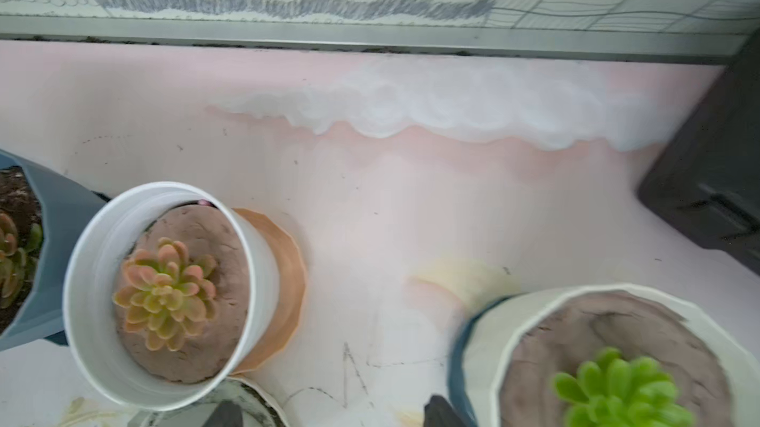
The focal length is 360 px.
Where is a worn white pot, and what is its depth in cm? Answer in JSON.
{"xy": [118, 225], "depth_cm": 24.5}
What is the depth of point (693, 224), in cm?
27.7
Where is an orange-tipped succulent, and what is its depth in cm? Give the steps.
Pixel: (168, 301)
Edge pixels: (151, 350), (182, 243)
Apparent span = √((182 − 151)² + (350 − 243)²) = 111 px
Physical span ≈ 6.7 cm
Distance = focal length × physical span ÷ apparent span = 360 × 6.7 ÷ 111 = 21.7 cm
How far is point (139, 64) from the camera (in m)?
0.385
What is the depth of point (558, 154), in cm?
32.5
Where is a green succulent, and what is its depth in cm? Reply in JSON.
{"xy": [626, 418], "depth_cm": 17.4}
